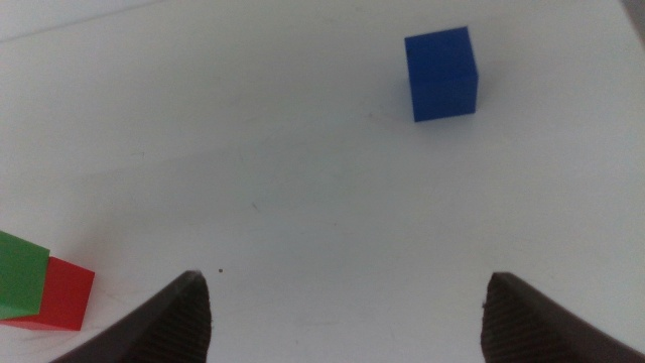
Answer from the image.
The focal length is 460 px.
Input: With y pointing up, when moving the mouse from the red cube at (68,277) to the blue cube at (441,69), is the vertical offset negative or positive?
Output: Positive.
Input: If this photo were rotated 180 degrees, would the blue cube at (441,69) end up to the left or right of the green cube at (23,255)?
Output: Left.
Input: With y measured upward from the image's bottom edge, which of the green cube at (23,255) or the blue cube at (441,69) comes first when sorting by y ascending?
Output: The green cube.
Input: From the camera's view, does putting your hand on the left side of the red cube at (68,277) and pushing move the red cube at (68,277) toward the blue cube at (441,69)?
Output: Yes.
Input: If the camera had to face away from the red cube at (68,277), which way would it rotate, right or left?
Output: Right.
Input: To slide the green cube at (23,255) to the horizontal centre of the photo, which way should it move, right or left?
Output: Right.
